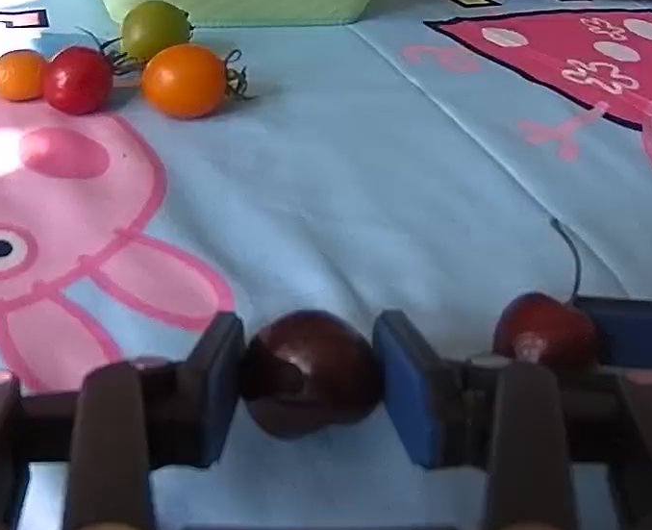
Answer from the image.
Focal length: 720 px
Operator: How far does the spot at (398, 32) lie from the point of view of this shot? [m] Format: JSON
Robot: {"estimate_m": 0.350}
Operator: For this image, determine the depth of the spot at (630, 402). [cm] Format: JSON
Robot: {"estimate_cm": 9.4}
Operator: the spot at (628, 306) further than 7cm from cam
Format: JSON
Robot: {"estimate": true}
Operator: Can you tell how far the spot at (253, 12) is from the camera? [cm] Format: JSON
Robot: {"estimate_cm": 32.9}
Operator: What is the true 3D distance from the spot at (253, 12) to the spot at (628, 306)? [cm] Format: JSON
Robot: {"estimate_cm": 23.5}
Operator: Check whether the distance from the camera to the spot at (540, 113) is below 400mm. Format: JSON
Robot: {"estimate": true}
